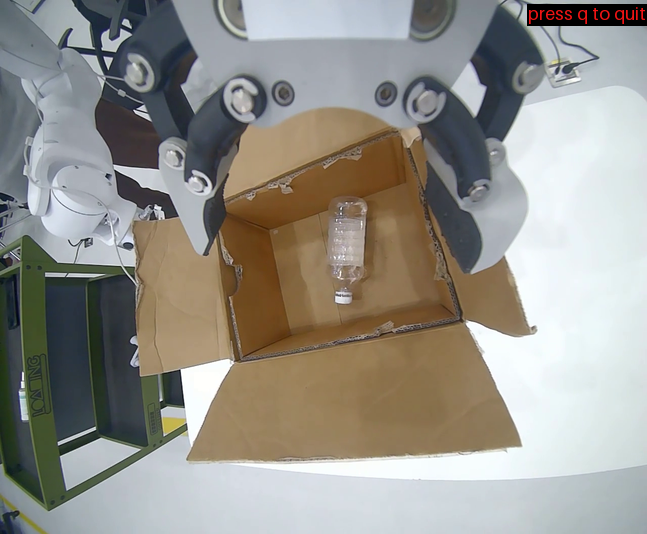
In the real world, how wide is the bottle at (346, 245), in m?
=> Best guess: 0.062 m.
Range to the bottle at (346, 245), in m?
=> 0.382 m or so.
